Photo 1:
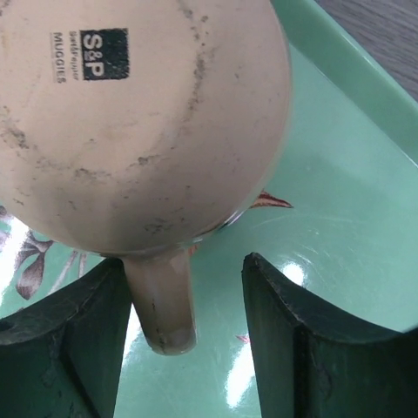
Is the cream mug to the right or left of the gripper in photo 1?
left

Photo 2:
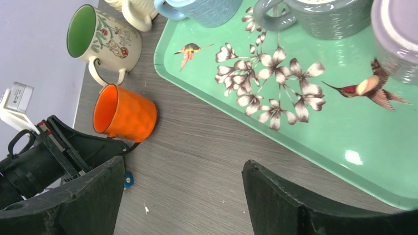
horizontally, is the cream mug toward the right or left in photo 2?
left

